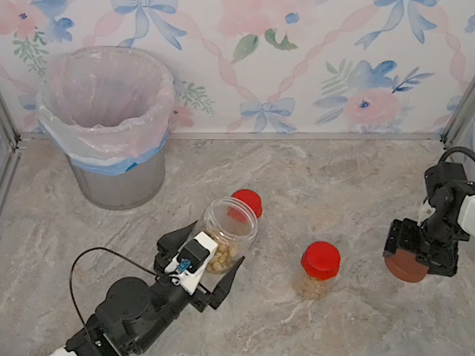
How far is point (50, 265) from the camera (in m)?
1.00
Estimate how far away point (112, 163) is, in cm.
89.9
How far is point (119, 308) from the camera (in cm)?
55.9
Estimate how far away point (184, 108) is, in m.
1.20
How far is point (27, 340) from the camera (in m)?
0.89
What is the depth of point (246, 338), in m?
0.89
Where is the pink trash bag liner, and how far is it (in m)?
(109, 109), 1.069 m
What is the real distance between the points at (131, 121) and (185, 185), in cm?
30.6
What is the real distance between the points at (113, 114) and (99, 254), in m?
0.33
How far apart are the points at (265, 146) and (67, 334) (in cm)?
66.3
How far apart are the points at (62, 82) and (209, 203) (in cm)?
42.6
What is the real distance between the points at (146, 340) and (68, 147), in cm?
44.7
